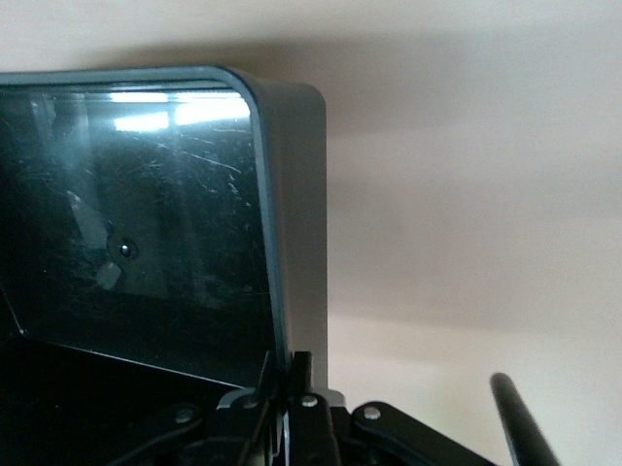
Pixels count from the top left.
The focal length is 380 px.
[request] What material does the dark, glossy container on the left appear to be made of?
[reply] Most likely plastic
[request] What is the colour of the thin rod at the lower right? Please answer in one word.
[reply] Black
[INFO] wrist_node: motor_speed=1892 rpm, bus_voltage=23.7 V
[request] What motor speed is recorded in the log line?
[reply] The recorded motor speed is 1892 rpm.
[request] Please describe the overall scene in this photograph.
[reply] A dark, open container with rounded corners and a scratched, glossy inner surface occupies the left side, with bright light reflected near its top. Black mechanical parts fastened with screws are visible along the bottom edge, and a dark rod extends into view at the lower right. The background is a plain, pale surface with soft shadows.
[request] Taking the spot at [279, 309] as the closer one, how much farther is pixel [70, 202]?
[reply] 13.6 centimeters
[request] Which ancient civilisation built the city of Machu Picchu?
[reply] Machu Picchu was built by the Inca civilisation in the fifteenth century.
